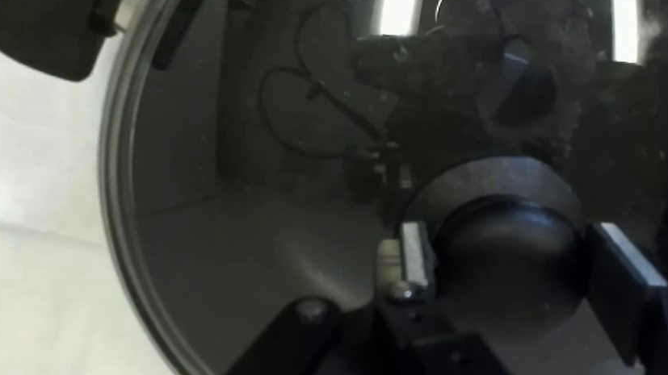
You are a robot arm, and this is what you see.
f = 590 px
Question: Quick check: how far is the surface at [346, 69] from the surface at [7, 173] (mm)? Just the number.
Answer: 231

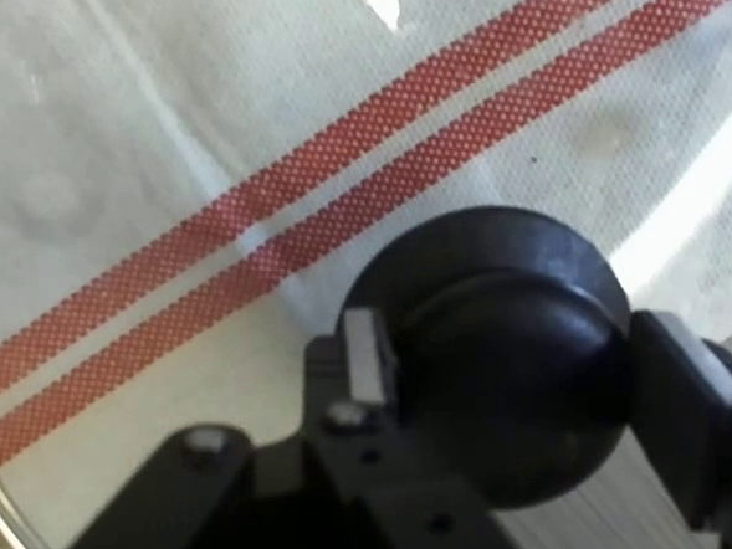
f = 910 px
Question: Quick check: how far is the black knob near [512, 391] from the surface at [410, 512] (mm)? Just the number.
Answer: 74

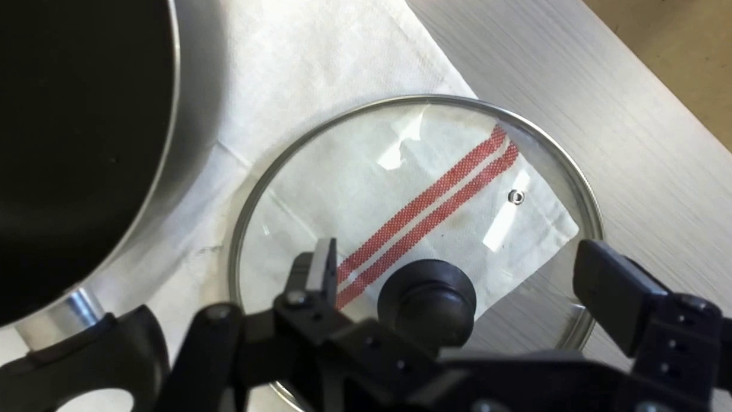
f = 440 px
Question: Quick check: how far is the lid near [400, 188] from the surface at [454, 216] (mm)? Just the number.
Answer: 41

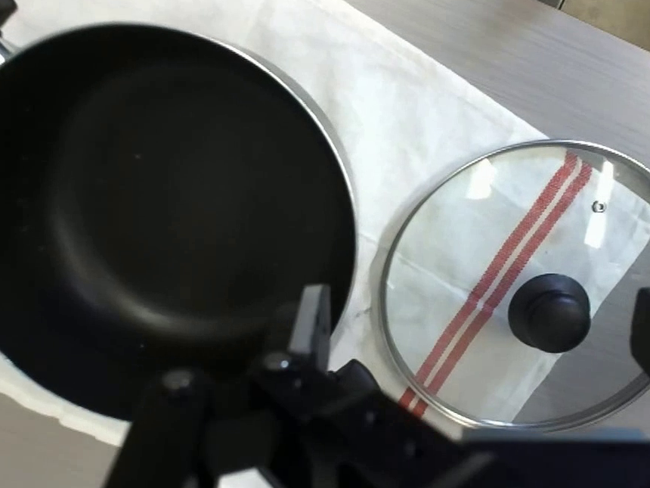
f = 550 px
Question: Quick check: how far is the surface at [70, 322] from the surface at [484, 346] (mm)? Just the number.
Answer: 315

